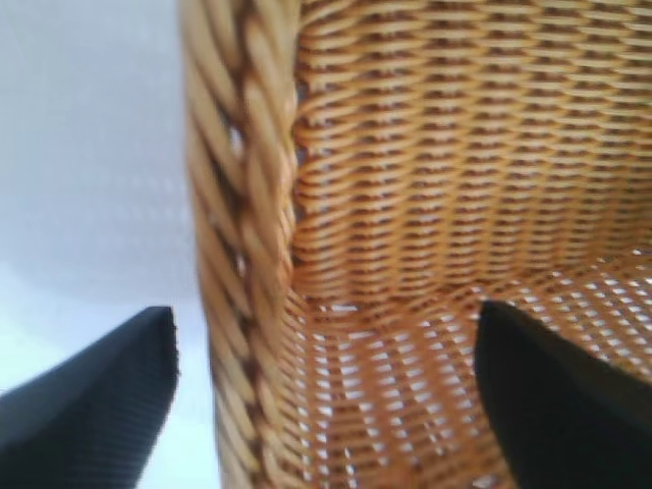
(1) Distance of the spot at pixel (408, 243) from camera < 31 cm? Answer in JSON.
Solution: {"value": true}
(2) Distance of the spot at pixel (316, 180) from camera < 10 cm? Answer in JSON.
Solution: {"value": false}
(3) Distance of the spot at pixel (132, 403) from camera < 6 cm? Answer in JSON.
Solution: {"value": false}
(4) Distance of the spot at pixel (30, 448) from camera < 3 cm? Answer in JSON.
Solution: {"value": false}
